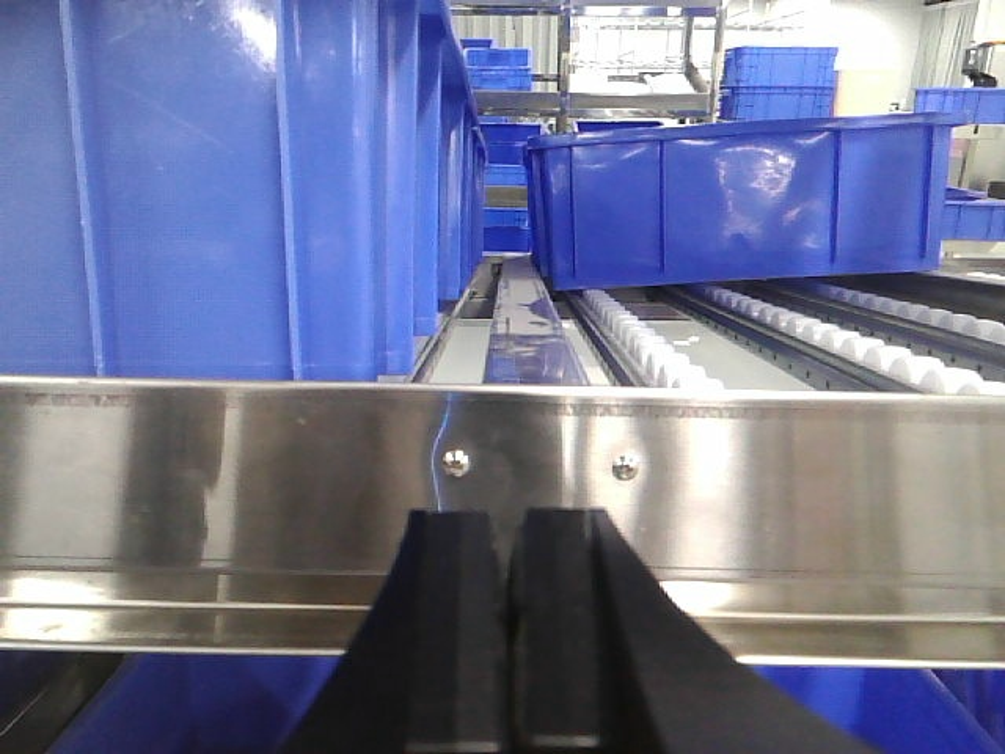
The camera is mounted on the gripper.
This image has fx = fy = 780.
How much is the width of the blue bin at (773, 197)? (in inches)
6.5 in
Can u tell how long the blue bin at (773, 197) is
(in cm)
44.2 cm
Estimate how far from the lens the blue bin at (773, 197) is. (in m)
0.843 m
